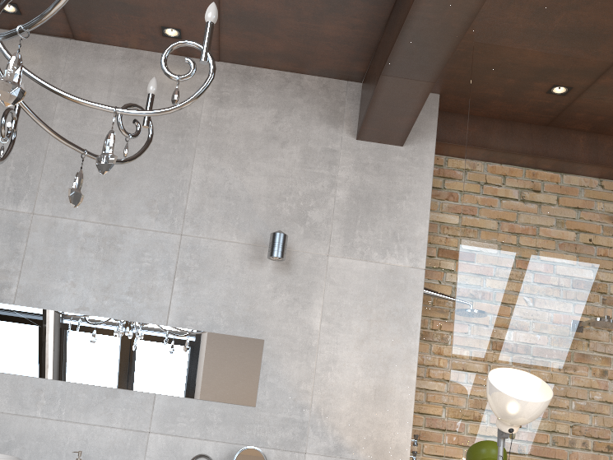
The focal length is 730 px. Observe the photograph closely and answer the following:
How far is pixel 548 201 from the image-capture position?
384 cm

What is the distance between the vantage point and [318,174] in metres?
4.41

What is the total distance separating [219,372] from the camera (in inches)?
159

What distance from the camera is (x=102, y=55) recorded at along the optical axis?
176 inches

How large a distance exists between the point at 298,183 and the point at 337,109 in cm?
54

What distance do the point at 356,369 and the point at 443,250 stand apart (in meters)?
1.13

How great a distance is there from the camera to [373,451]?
4.02 m

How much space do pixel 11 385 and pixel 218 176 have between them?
1.66 metres

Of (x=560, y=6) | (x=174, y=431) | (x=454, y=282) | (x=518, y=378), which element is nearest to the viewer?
(x=518, y=378)

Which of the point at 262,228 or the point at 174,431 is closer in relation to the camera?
the point at 174,431

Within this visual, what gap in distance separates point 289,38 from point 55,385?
2342mm

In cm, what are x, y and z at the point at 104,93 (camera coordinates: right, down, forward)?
(-122, -83, 440)

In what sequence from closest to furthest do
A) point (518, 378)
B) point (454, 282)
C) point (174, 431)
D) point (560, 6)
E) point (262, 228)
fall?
point (518, 378), point (560, 6), point (174, 431), point (262, 228), point (454, 282)

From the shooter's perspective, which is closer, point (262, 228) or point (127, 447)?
point (127, 447)

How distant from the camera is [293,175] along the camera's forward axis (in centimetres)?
439

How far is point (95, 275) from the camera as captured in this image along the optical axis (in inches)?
161

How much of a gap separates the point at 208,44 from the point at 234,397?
2.45 metres

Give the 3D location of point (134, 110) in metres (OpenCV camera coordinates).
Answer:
(-0.46, -0.32, 1.94)

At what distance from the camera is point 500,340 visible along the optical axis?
3613 millimetres

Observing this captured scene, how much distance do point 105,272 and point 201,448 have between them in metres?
1.12

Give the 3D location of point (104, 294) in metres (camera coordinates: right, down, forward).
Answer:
(-1.14, 0.36, 4.08)

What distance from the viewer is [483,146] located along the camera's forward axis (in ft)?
12.7

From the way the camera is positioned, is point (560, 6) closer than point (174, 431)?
Yes
